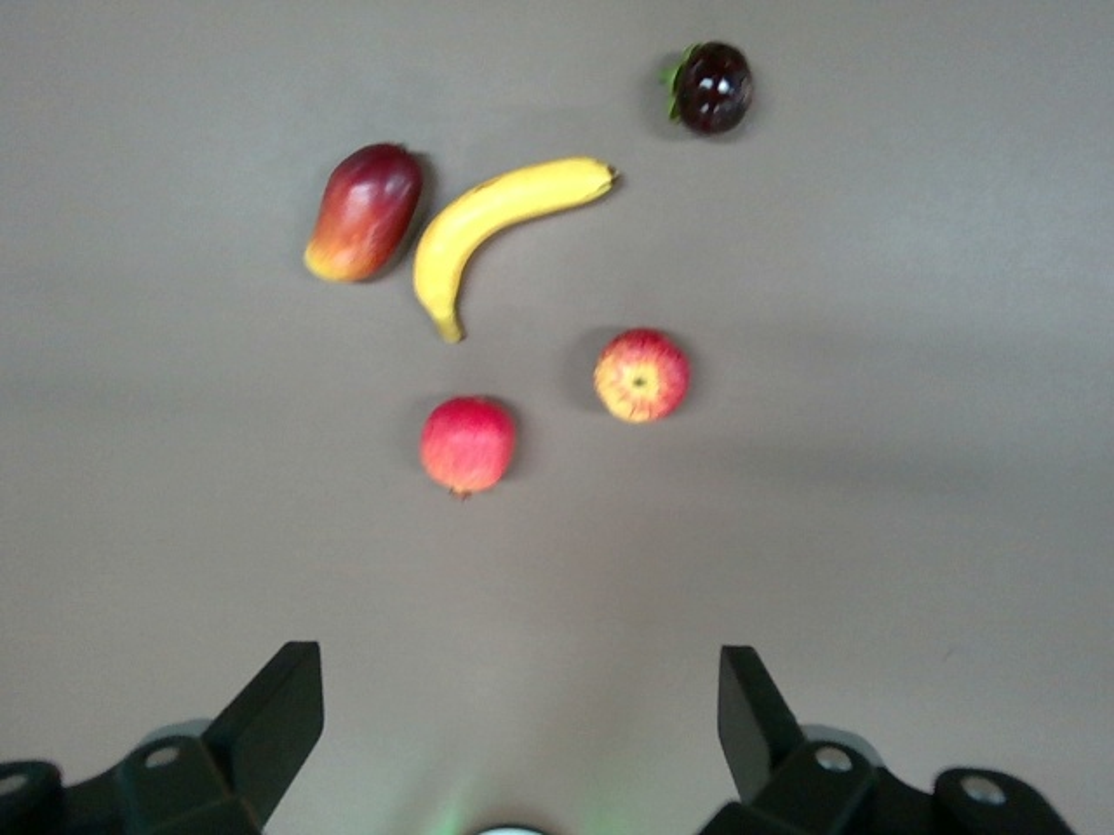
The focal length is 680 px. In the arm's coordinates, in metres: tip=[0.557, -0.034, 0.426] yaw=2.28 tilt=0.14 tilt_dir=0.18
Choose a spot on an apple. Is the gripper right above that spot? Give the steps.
Apple: pixel (639, 378)
Where the gripper would land: (587, 391)
Error right in the picture: about 0.042 m
Error up in the picture: about 0.020 m
Picture right, in the arm's axes = (cos(yaw), sin(yaw)) = (cos(2.28), sin(2.28)) = (-0.651, 0.759)
Picture up, in the arm's axes = (-sin(yaw), cos(yaw)) = (-0.759, -0.651)
Move = error right * picture right + error up * picture up = 0.042 * (-0.651, 0.759) + 0.020 * (-0.759, -0.651) = (-0.043, 0.019) m
Goal = tip + move = (0.557, -0.034) + (-0.043, 0.019) = (0.514, -0.015) m
Distance to move = sqrt((-0.043)^2 + 0.019^2) = 0.047 m
Lined up (within 0.02 m)? 0.047 >= 0.02, so no
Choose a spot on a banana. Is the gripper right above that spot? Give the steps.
Banana: pixel (540, 190)
Where the gripper would land: (587, 391)
Error right in the picture: about -0.033 m
Error up in the picture: about 0.163 m
Picture right, in the arm's axes = (cos(yaw), sin(yaw)) = (cos(2.28), sin(2.28)) = (-0.651, 0.759)
Picture up, in the arm's axes = (-sin(yaw), cos(yaw)) = (-0.759, -0.651)
Move = error right * picture right + error up * picture up = -0.033 * (-0.651, 0.759) + 0.163 * (-0.759, -0.651) = (-0.102, -0.131) m
Goal = tip + move = (0.557, -0.034) + (-0.102, -0.131) = (0.455, -0.165) m
Distance to move = sqrt((-0.102)^2 + (-0.131)^2) = 0.166 m
Lined up (within 0.02 m)? 0.166 >= 0.02, so no
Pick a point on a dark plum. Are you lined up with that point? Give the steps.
Dark plum: pixel (709, 82)
Where the gripper would land: (587, 391)
Error right in the picture: about 0.090 m
Error up in the picture: about 0.231 m
Picture right, in the arm's axes = (cos(yaw), sin(yaw)) = (cos(2.28), sin(2.28)) = (-0.651, 0.759)
Picture up, in the arm's axes = (-sin(yaw), cos(yaw)) = (-0.759, -0.651)
Move = error right * picture right + error up * picture up = 0.090 * (-0.651, 0.759) + 0.231 * (-0.759, -0.651) = (-0.234, -0.082) m
Goal = tip + move = (0.557, -0.034) + (-0.234, -0.082) = (0.323, -0.116) m
Distance to move = sqrt((-0.234)^2 + (-0.082)^2) = 0.248 m
Lined up (within 0.02 m)? 0.248 >= 0.02, so no
